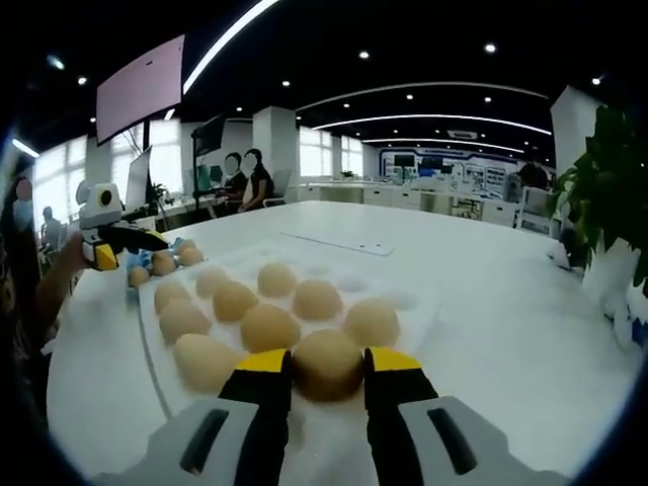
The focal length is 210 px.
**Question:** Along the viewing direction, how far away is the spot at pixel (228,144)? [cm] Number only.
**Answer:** 426.7

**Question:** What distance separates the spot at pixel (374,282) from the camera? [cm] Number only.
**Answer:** 22.9

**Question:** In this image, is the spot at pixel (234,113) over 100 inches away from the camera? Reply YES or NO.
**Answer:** YES

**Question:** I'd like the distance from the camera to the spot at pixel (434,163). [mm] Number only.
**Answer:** 4629

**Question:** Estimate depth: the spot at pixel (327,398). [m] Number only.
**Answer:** 0.091

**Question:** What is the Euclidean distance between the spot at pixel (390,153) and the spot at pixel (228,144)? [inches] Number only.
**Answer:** 183.8

